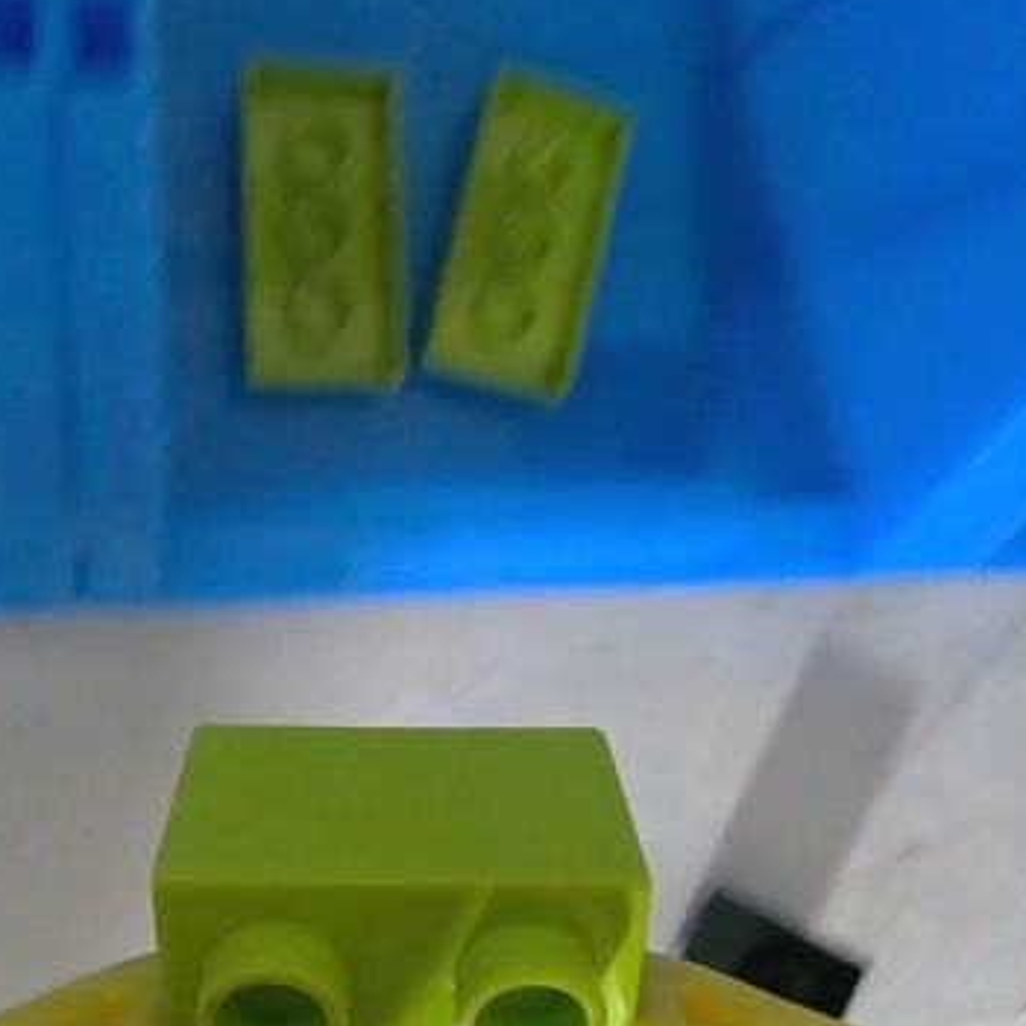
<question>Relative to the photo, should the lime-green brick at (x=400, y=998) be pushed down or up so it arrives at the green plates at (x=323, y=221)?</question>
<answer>up</answer>
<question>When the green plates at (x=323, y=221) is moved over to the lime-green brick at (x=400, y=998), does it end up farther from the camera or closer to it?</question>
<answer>closer</answer>
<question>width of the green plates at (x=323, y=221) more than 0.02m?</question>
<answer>Yes.</answer>
